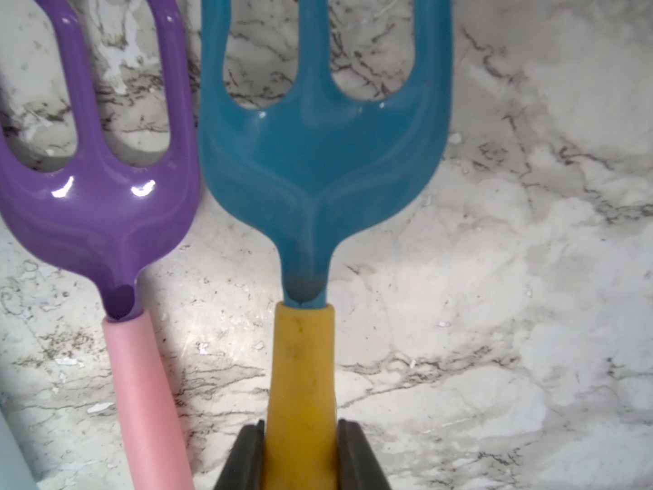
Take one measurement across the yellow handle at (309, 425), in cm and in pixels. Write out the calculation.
True span ≈ 1.7 cm
Opposite edges: (266, 424), (335, 426)
Span in the image = sqrt((335 - 266)^2 + (426 - 424)^2) = 69 px
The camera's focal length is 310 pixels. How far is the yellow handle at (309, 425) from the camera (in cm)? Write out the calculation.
Depth = focal length * true span / span in the image = 310 * 1.7 / 69 = 7.6 cm
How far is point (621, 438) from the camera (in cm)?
20.8
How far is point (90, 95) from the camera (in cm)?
10.3
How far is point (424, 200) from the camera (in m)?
0.134
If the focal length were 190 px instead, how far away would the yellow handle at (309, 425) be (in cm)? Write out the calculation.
Depth = focal length * true span / span in the image = 190 * 1.7 / 69 = 4.7 cm
